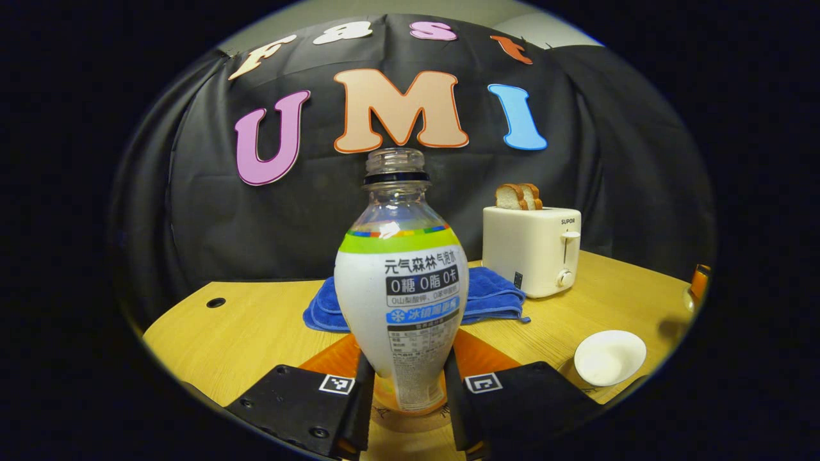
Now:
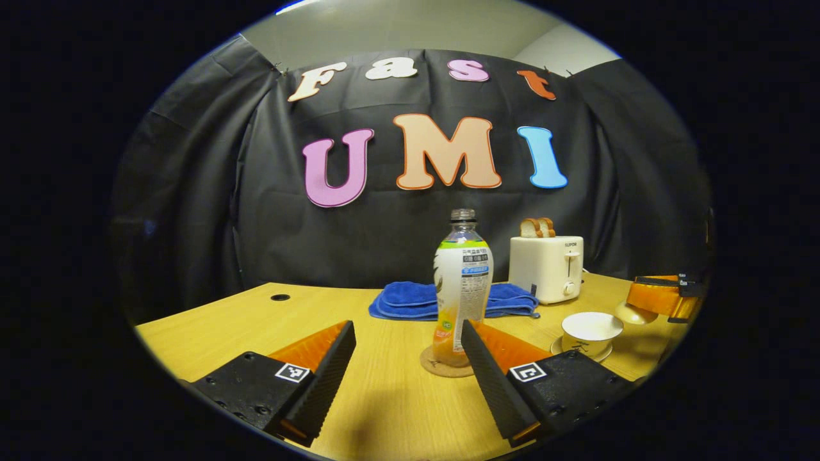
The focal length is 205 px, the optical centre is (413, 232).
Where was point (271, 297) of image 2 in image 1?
[208, 303]
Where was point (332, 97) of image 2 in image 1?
[272, 66]
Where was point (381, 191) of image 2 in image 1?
[317, 159]
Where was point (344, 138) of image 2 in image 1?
[277, 104]
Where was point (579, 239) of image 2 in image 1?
[576, 214]
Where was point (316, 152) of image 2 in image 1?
[247, 124]
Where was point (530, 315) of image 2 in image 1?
[517, 319]
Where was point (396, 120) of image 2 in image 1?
[337, 77]
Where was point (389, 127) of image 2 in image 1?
[330, 85]
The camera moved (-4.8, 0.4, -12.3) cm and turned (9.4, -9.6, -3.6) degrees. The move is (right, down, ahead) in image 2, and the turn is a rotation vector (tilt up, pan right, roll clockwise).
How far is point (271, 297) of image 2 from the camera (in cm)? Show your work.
In image 1: (208, 303)
Lens distortion: too large to triangulate
Estimated depth ≈ 41.5 cm
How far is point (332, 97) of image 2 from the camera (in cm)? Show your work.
In image 1: (272, 66)
Lens distortion: too large to triangulate
Estimated depth ≈ 64.3 cm
